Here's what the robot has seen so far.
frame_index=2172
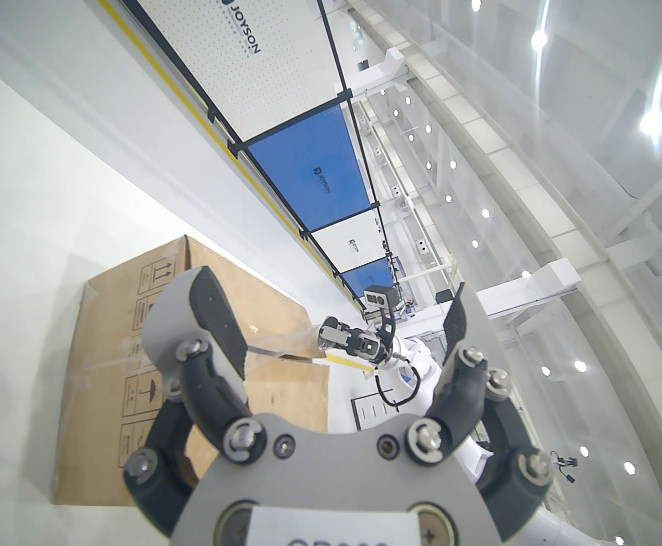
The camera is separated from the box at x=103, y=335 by 241 mm.
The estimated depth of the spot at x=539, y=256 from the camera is 4726 mm.
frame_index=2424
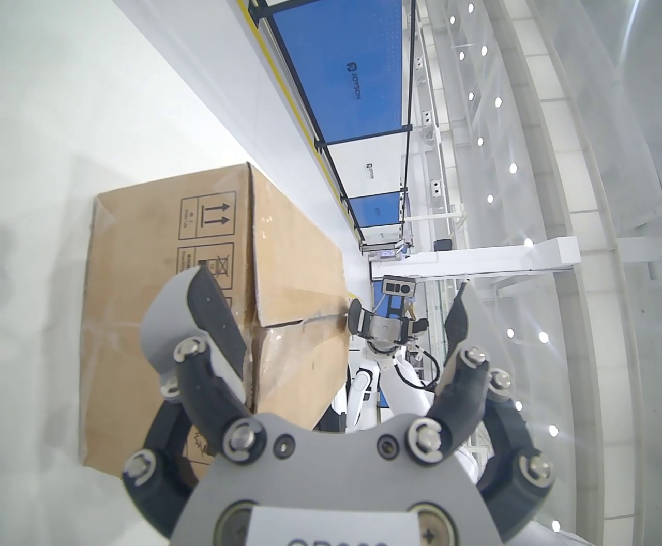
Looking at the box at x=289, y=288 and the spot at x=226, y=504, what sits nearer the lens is the spot at x=226, y=504.
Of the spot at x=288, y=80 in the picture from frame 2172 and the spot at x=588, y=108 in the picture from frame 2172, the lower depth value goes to the spot at x=288, y=80 in the picture from frame 2172.
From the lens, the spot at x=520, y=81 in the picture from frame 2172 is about 3740 mm away.
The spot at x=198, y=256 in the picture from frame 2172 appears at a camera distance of 269 mm.
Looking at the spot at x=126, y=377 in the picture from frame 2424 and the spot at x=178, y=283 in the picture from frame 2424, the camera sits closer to the spot at x=178, y=283 in the picture from frame 2424.
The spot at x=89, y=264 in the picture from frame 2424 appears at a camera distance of 201 mm.
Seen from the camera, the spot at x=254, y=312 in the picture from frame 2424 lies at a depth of 161 mm.
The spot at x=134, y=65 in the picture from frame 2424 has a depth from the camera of 247 mm.
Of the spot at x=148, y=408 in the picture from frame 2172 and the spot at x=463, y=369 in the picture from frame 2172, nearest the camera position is the spot at x=463, y=369 in the picture from frame 2172.
